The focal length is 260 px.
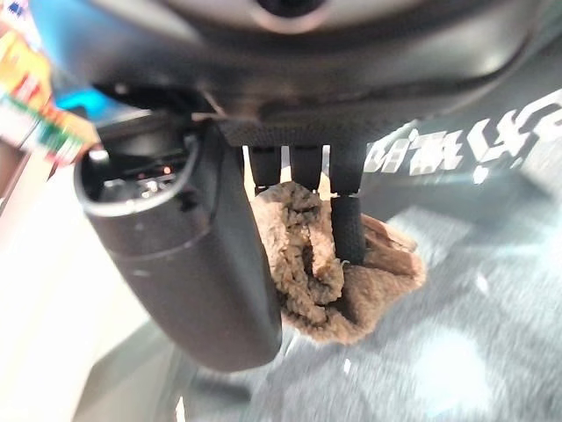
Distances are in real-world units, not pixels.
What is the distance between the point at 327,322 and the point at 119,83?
86mm

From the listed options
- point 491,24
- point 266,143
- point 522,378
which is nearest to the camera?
point 491,24

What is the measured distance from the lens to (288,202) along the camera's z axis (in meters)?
0.106

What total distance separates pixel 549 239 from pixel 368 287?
0.413ft

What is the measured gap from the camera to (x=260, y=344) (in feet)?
0.259

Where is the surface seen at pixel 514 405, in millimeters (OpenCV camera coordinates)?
(113, 91, 125)

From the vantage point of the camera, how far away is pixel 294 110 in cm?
5.7

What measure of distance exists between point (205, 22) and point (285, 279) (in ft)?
0.233

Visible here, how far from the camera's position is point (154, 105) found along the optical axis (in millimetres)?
51

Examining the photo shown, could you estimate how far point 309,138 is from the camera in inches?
3.07

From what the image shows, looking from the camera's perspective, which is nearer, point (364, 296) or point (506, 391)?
point (364, 296)

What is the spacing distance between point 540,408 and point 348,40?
0.178 metres

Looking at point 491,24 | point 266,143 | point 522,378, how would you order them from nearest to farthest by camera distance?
point 491,24, point 266,143, point 522,378

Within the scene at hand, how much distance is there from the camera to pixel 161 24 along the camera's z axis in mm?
40

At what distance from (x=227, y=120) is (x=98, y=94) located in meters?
0.025

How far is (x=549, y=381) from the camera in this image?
0.120 metres

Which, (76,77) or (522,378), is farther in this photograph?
(522,378)

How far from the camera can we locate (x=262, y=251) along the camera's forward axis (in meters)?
0.078

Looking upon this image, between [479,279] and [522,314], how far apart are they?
0.026m

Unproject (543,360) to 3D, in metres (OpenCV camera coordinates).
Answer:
(0.127, 0.069, 0.124)

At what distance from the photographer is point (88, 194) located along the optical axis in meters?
0.050

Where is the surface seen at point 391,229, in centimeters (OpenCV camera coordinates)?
(5.2, 0.5, 12.4)

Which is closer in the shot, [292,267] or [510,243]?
[292,267]
